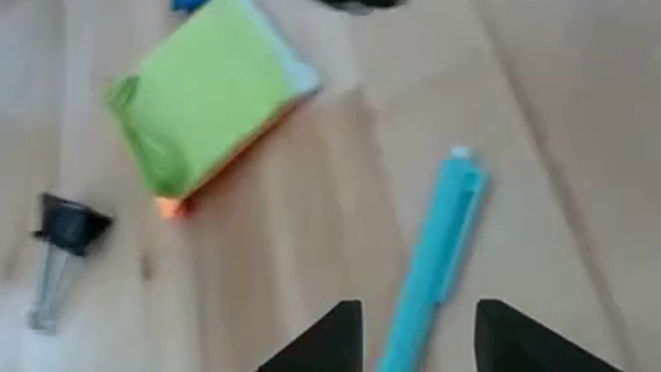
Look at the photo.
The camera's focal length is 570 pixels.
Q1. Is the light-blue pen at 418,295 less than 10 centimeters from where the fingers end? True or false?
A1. true

